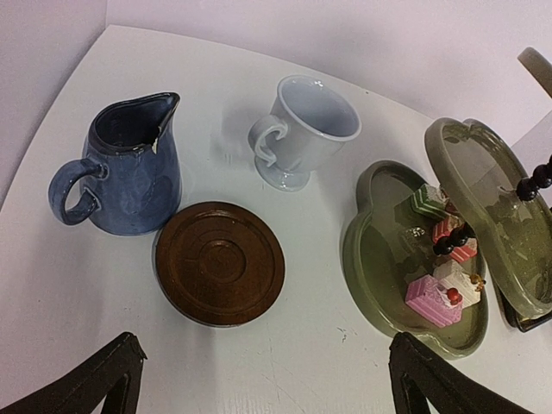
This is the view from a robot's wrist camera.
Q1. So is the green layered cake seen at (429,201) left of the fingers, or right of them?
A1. right

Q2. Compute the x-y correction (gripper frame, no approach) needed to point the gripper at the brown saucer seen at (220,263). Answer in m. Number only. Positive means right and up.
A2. [-0.039, -0.060]

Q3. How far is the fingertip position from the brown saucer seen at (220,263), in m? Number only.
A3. 0.149

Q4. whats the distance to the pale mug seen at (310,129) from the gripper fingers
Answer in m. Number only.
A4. 0.180

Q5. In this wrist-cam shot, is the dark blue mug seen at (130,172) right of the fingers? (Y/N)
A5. N.

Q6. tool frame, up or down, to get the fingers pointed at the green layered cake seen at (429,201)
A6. down

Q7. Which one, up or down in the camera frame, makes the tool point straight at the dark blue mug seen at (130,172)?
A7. up

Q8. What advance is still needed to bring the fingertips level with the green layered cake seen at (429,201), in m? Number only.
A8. 0.259

